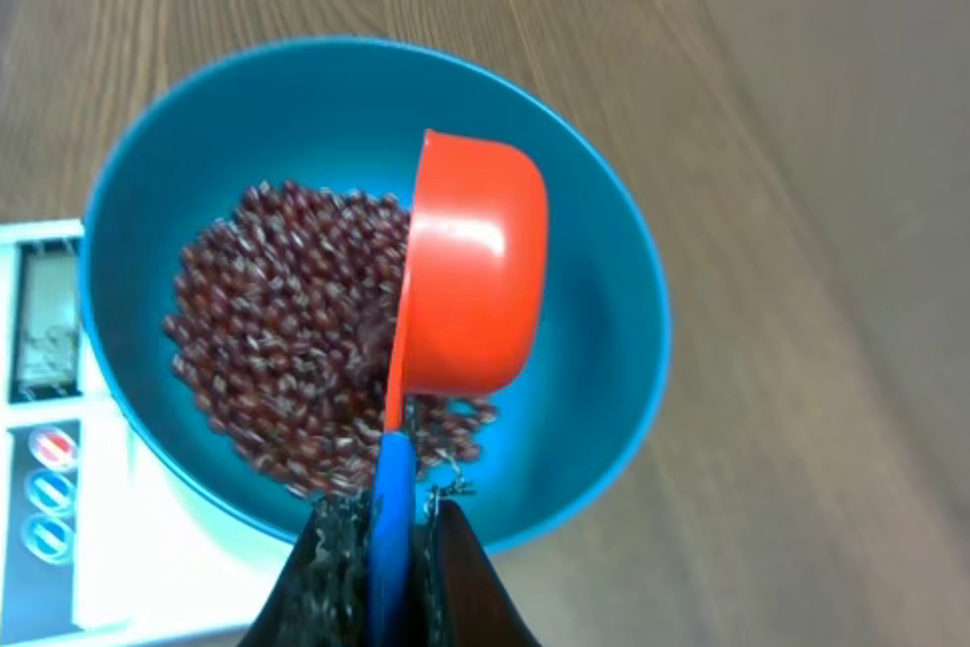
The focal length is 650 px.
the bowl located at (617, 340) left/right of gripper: right
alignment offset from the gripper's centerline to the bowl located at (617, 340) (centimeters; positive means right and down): (6.5, 2.8)
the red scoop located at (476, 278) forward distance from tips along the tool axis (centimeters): 5.2
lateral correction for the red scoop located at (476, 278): right
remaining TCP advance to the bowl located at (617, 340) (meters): 0.111
